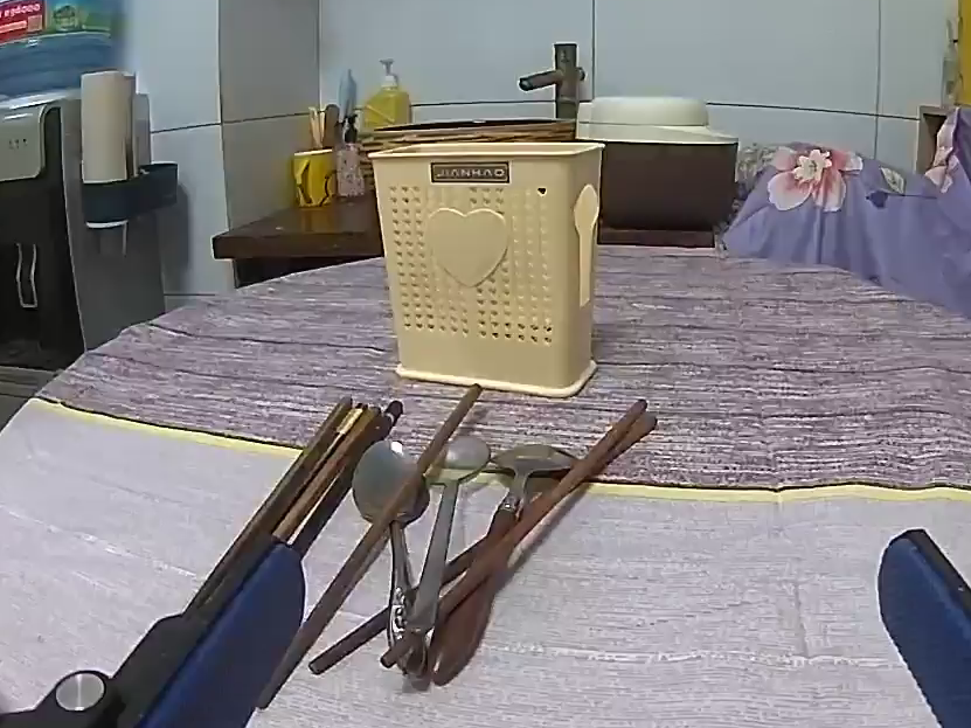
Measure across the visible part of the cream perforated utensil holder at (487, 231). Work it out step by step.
Real size ≈ 15.7 cm
Edge pixels: (486, 144), (486, 386)
Size in pixels = 386 − 144 = 242 px
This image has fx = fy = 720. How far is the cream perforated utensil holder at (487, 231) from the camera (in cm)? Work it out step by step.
Distance from the camera = focal length × real size ÷ size in pixels = 720 × 15.7 ÷ 242 = 46.7 cm
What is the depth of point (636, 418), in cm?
40.8
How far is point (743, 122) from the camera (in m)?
1.400
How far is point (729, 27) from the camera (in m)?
1.338
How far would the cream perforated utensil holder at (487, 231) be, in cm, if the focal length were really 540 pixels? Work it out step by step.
Distance from the camera = focal length × real size ÷ size in pixels = 540 × 15.7 ÷ 242 = 35.0 cm
